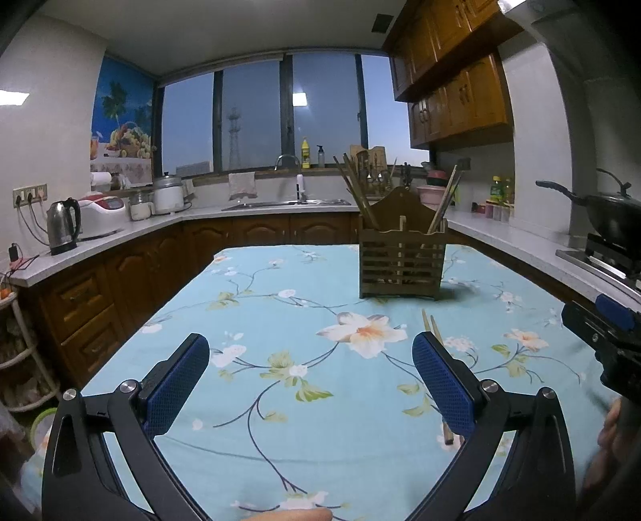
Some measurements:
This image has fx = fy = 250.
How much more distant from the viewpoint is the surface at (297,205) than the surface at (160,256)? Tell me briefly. About 26 centimeters.
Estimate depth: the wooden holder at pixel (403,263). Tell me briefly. Estimated at 38 centimeters.
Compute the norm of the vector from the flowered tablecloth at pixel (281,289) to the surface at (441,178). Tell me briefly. 168 centimeters or so.
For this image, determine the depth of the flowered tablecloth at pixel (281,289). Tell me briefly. Somewhere near 45 centimeters.
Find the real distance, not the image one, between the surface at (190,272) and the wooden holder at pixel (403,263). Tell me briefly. Straight line: 151 centimeters.
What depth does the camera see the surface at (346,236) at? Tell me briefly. Somewhere near 145 centimeters.
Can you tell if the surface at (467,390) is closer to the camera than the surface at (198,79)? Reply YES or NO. YES.
